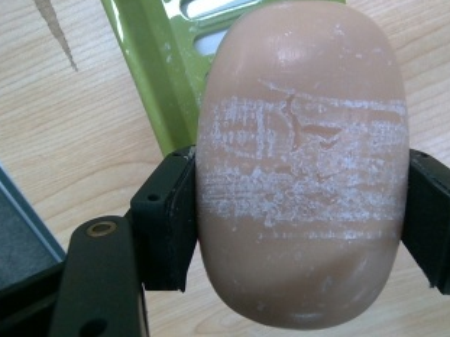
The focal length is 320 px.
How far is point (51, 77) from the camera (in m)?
0.168
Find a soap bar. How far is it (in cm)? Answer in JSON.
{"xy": [303, 155], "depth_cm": 6.7}
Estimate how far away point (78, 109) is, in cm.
17.3
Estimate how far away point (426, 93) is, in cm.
16.8
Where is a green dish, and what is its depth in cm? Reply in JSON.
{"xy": [159, 28], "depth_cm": 14.6}
